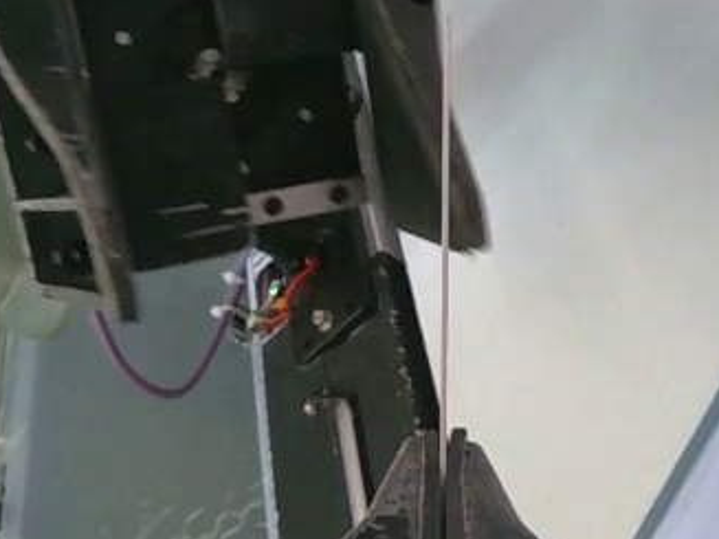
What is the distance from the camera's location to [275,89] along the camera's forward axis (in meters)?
0.284

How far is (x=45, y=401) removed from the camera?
36.25 inches

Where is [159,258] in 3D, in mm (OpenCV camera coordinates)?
(-55, -3, 274)

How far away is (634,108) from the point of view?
47.3 cm

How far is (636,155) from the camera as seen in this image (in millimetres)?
460

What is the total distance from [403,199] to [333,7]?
0.193ft

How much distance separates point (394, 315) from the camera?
0.553 meters

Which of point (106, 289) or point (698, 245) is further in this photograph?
point (698, 245)

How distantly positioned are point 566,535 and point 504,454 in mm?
58

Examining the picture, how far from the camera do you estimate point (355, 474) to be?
52.3 cm

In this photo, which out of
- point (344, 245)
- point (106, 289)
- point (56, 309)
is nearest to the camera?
point (106, 289)

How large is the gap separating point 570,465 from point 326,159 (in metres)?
0.198

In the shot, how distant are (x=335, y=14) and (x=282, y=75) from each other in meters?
0.024

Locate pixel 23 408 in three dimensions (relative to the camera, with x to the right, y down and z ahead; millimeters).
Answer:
(-326, 137, 955)

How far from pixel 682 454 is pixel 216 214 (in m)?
0.213

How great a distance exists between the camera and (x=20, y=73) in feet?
0.764

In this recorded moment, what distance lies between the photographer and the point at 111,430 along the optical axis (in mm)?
784

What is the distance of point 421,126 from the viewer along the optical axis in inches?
9.04

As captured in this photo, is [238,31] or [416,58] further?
[238,31]

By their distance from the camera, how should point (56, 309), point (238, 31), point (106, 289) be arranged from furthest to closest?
point (56, 309) > point (238, 31) > point (106, 289)

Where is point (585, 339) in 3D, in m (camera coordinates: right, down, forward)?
(0.106, 0.033, 0.436)

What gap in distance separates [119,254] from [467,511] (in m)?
0.125
